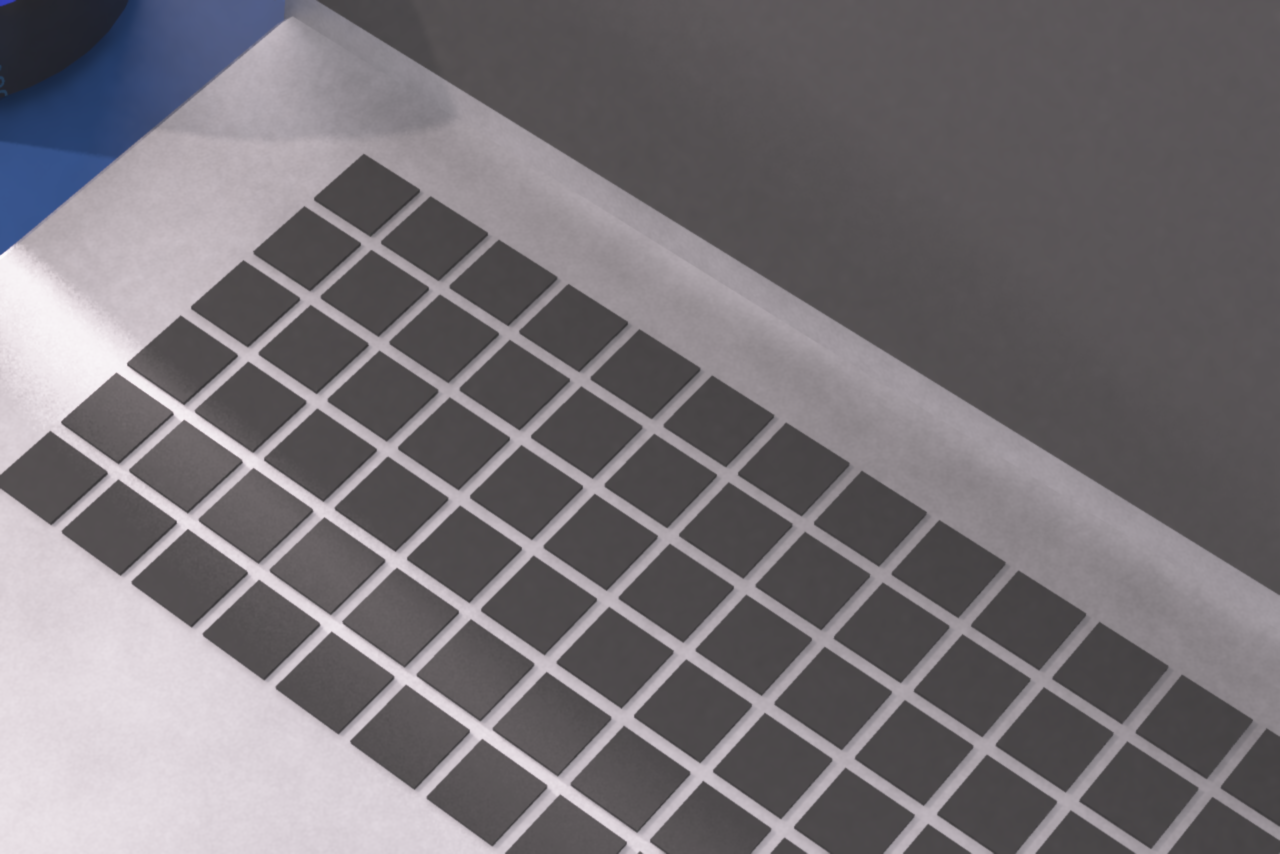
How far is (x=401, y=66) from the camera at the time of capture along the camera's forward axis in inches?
27.23

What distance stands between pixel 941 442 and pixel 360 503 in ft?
0.39

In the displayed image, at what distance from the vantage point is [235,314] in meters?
0.66

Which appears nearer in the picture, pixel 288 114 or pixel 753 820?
pixel 753 820

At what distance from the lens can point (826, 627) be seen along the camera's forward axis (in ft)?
2.01

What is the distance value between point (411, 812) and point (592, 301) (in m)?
0.12

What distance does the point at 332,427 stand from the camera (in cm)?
63.8

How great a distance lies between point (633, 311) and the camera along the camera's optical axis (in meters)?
0.66

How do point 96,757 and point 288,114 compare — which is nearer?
point 96,757

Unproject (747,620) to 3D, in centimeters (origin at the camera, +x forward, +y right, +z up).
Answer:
(61.2, 2.1, -3.7)

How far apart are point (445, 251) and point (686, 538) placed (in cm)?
8.8

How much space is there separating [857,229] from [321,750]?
14.7cm

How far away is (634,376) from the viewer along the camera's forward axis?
0.65 metres

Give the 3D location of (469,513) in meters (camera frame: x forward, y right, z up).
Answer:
(0.626, -0.034, -0.017)

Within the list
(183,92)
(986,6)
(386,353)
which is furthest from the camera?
(183,92)

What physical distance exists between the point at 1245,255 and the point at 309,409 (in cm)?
19.2

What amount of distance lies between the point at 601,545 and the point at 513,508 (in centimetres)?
2.0

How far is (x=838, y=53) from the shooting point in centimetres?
60.7

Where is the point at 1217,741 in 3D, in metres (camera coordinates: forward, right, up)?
(0.597, 0.109, -0.059)

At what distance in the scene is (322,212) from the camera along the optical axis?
0.67m

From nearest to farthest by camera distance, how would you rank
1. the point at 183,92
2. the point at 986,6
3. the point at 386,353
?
the point at 986,6 < the point at 386,353 < the point at 183,92

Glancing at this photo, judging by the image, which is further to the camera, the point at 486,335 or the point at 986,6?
the point at 486,335

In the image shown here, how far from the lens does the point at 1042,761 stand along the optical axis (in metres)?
0.59
